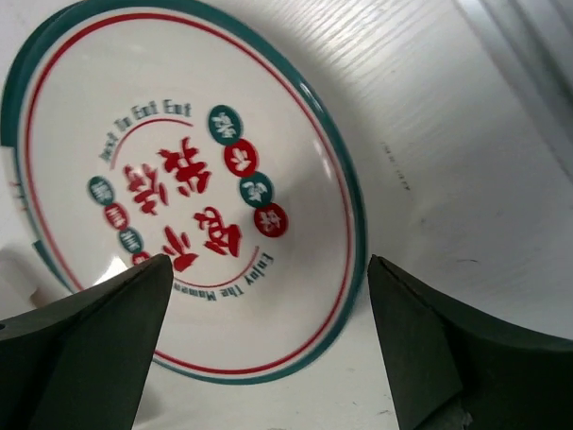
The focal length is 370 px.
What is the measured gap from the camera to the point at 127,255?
0.23 meters

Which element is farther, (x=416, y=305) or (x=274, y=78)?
(x=274, y=78)

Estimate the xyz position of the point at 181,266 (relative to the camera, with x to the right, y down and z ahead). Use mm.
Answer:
(-63, 31, 221)

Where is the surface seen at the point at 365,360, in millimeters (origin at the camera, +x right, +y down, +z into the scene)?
(47, 87, 217)

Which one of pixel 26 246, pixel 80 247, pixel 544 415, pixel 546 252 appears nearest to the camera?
pixel 544 415

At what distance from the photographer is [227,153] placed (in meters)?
0.18

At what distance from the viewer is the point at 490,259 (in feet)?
0.57

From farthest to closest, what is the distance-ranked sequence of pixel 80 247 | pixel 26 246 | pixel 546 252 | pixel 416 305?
1. pixel 26 246
2. pixel 80 247
3. pixel 546 252
4. pixel 416 305

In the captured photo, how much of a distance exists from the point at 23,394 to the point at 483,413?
0.275ft

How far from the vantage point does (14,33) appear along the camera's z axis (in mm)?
204

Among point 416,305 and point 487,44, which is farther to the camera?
point 487,44

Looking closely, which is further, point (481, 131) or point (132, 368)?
point (481, 131)

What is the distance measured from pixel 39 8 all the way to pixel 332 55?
15.8cm

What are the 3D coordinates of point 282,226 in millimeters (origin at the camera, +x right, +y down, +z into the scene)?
(-2, 6, 191)

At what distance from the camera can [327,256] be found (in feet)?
0.62

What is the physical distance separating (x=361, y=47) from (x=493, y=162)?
2.92 inches

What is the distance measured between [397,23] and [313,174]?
2.82 inches

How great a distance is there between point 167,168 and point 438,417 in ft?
0.55

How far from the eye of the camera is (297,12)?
0.521ft

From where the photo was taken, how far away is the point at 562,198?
6.10 inches

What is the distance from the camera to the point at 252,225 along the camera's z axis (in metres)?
0.20

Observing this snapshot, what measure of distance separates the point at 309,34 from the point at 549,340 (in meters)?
0.14

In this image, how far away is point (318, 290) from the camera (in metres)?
0.20
